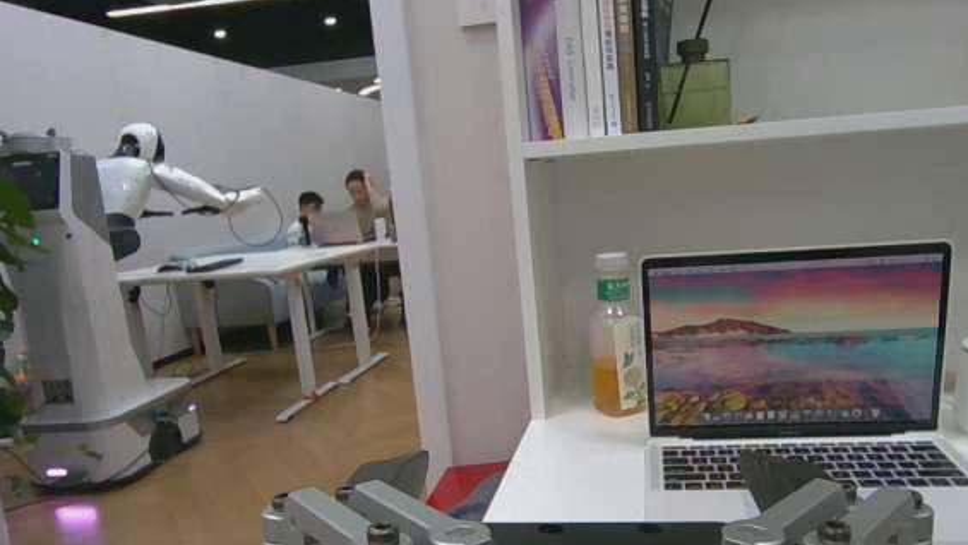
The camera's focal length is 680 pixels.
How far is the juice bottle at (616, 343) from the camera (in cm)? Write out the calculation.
Actual size ≈ 20.3 cm
Edges: (613, 252), (619, 415)
Size in the image = √((619 - 613)² + (415 - 252)²) = 163 px
Distance from the camera = focal length · actual size / size in the image = 680 · 20.3 / 163 = 84.7 cm
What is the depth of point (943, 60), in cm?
92.7
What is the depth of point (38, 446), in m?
2.547
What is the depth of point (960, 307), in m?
0.992
